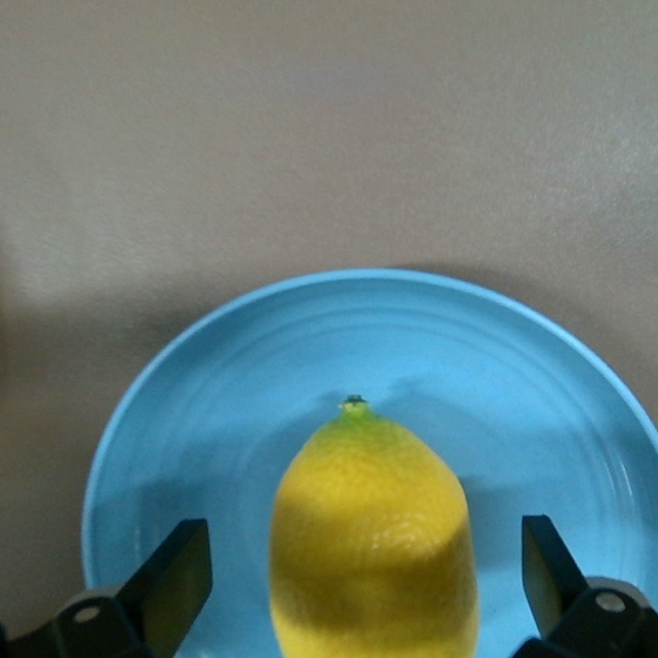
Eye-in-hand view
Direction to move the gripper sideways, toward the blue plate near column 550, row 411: right.
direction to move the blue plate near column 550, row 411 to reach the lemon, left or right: left
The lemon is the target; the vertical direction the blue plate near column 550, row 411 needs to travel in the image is down.
